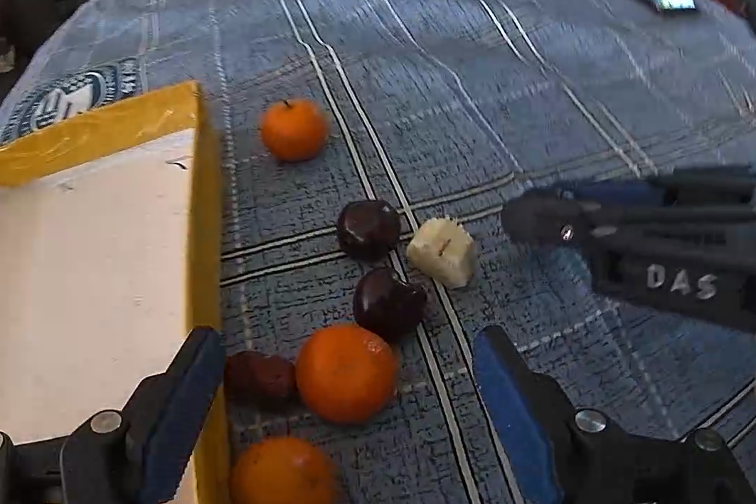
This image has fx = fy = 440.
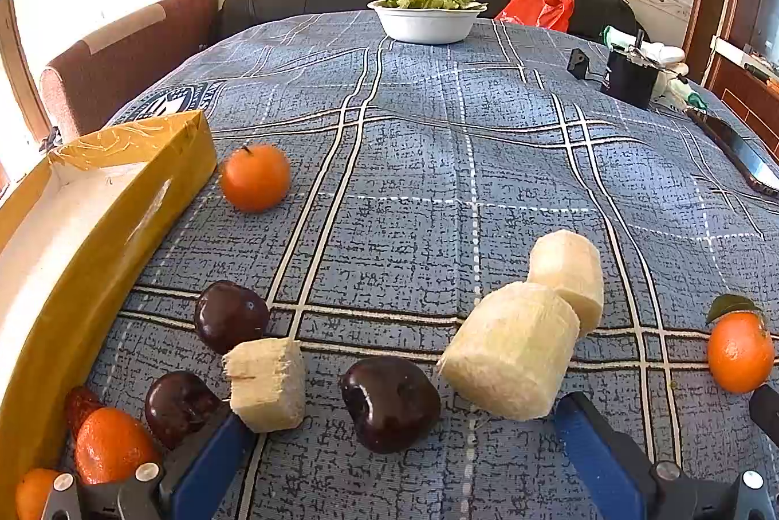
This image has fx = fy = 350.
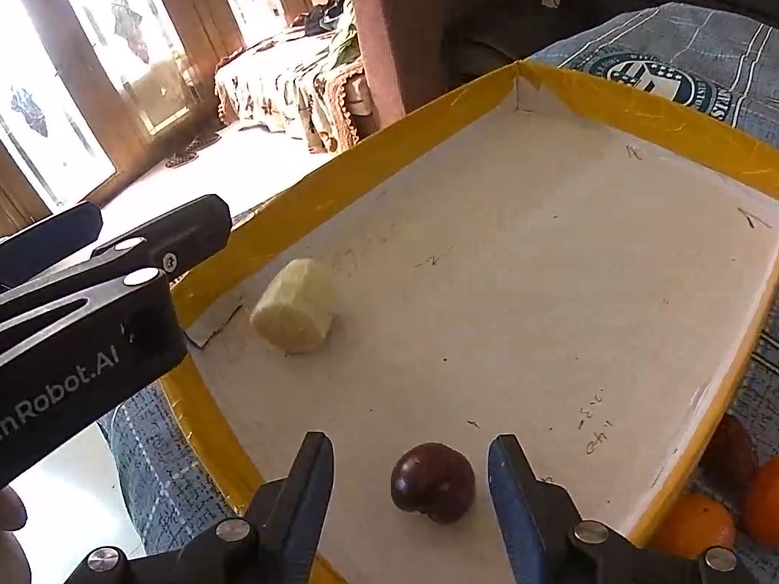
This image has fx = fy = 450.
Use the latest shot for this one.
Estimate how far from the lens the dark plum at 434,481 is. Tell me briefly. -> Depth: 15 centimetres.
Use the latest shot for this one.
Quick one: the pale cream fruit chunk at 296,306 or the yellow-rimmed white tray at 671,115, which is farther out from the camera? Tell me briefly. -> The yellow-rimmed white tray is further away.
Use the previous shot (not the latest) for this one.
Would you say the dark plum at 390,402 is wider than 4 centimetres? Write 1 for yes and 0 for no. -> 0
